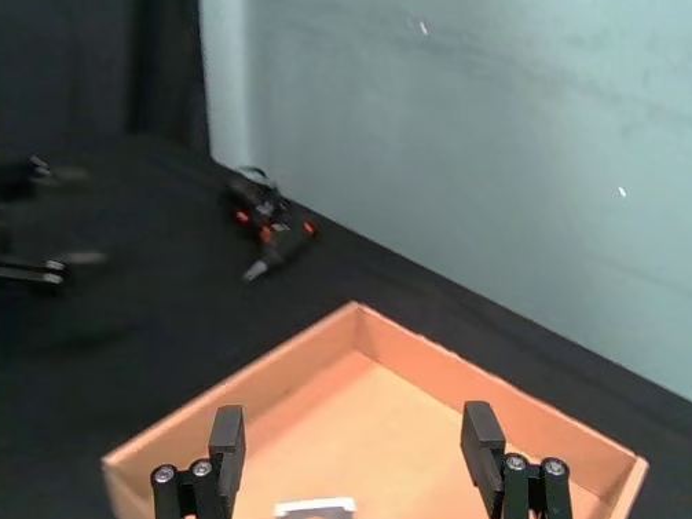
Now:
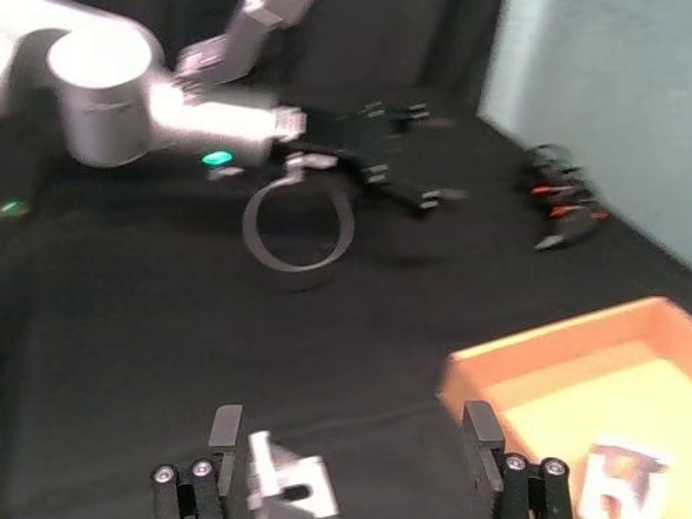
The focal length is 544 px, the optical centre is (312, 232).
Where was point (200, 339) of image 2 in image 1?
out of view
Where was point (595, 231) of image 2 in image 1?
[304, 247]
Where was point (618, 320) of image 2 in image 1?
[318, 340]
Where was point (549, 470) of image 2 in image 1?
on the gripper
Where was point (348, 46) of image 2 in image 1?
[33, 105]
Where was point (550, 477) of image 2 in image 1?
on the gripper
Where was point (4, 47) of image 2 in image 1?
out of view
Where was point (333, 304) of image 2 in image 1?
out of view
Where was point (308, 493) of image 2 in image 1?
out of view
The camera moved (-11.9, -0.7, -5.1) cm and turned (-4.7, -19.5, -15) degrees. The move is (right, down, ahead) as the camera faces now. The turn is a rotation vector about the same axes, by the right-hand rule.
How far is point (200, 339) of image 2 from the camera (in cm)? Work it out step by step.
Same point in image 1: out of view, so can't triangulate
Depth by eye ≈ 38.3 cm
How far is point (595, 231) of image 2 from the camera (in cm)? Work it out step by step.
Same point in image 1: (304, 247)
Lens distortion: small
With the camera's turn undone = (304, 247) rotated by (4.7, 19.5, 15) degrees = (496, 225)
Parallax in x = 496 - 595 = -99 px
Pixels from centre = 496 - 312 = 184 px
Depth = (focal length · move right - pixels from centre · move ahead) / parallax = (544 · (-11.9) - 184 · (-5.1)) / (-99) = (-6473.6 - (-938.4)) / (-99) = -5535.2 / (-99) = 55.9 cm
